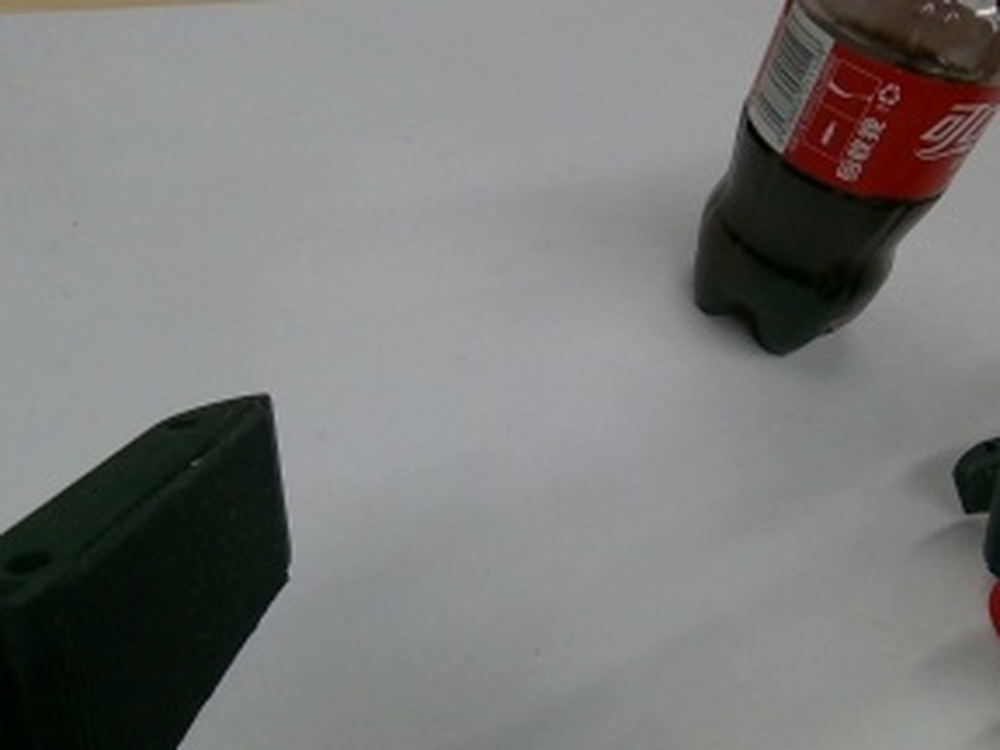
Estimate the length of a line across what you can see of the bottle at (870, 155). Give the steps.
Actual size ≈ 5.8 cm
Opposite edges: (757, 81), (937, 199)
Apparent size = √((937 - 757)² + (199 - 81)²) = 215 px
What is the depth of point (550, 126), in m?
0.304
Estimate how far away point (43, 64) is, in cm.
26.6
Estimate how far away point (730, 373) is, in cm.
23.9
